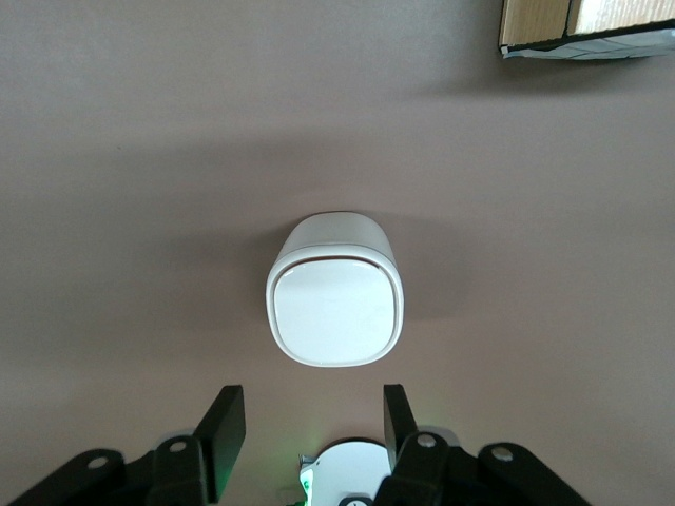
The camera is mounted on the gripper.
In the real scene, the point at 254,251 and the trash can at 336,299 are separated by seventeen centimetres, point to point.
Of the point at 174,156 and the trash can at 336,299, the camera is closer to the trash can at 336,299.
The photo places the point at 164,197 at a depth of forty-eight centimetres.
The estimated depth of the point at 254,251 from the camera is fifty centimetres.
The point at 236,90 lies at roughly forty-three centimetres from the camera.
From the look of it, the point at 436,191 is forty-seven centimetres from the camera.
In the depth comparison of the point at 29,280 and the point at 294,235, the closer one is the point at 294,235.
